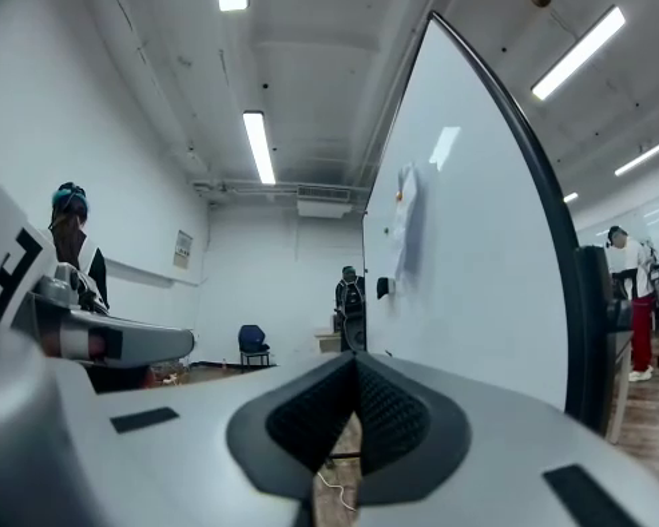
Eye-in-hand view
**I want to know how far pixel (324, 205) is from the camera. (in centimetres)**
333.9cm

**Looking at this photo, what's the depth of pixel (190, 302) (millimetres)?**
3197mm

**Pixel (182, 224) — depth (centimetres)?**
288.4cm

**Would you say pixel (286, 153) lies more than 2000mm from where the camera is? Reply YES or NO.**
YES

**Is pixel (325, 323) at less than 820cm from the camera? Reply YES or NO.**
YES

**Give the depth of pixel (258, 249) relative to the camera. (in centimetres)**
372.6cm

